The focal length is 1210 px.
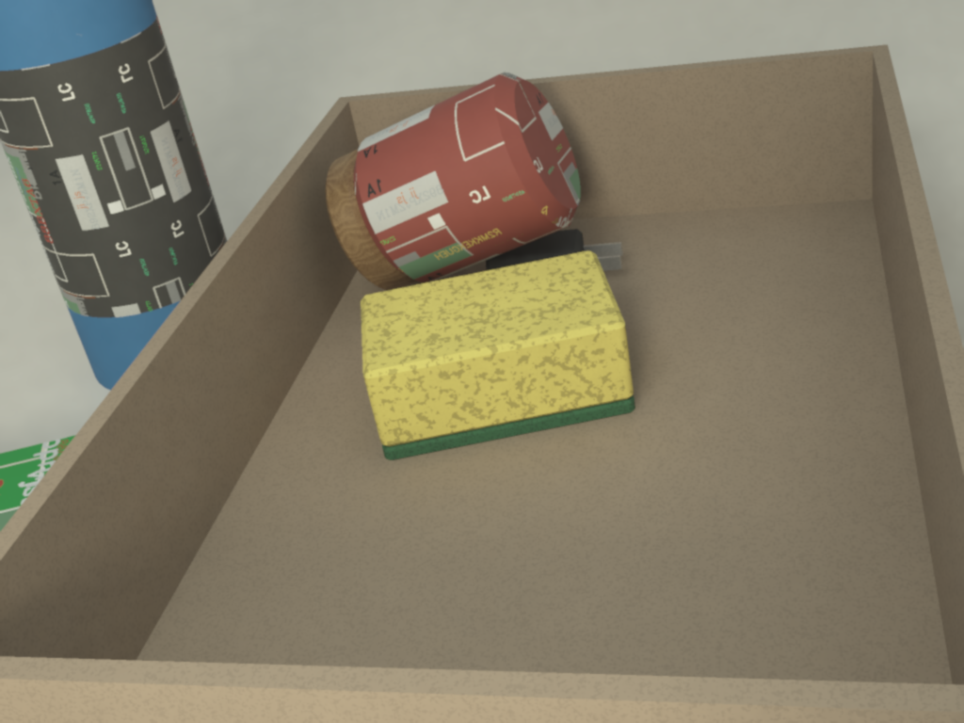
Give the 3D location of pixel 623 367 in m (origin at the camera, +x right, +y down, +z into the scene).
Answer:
(0.052, 0.002, 0.445)

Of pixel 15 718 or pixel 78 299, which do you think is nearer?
pixel 15 718

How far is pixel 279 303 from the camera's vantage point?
506 mm

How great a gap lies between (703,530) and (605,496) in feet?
0.126

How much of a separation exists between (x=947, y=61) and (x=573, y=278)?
364 mm

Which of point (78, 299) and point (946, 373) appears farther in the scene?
point (78, 299)

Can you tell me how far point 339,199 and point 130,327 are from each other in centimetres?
10.5

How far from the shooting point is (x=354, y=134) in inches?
23.67

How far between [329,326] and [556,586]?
21.3cm

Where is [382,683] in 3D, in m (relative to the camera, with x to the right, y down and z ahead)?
(-0.022, 0.070, 0.263)

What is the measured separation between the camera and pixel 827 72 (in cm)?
54.2

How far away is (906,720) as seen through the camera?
0.236 metres

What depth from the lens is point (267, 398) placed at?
492 mm

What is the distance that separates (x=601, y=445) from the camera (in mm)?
443

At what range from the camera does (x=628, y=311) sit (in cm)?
52.1

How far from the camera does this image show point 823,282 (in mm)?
514

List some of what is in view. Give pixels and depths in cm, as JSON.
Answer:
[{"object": "sponge", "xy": [494, 355], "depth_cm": 43.7}]

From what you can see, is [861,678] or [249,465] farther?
[249,465]
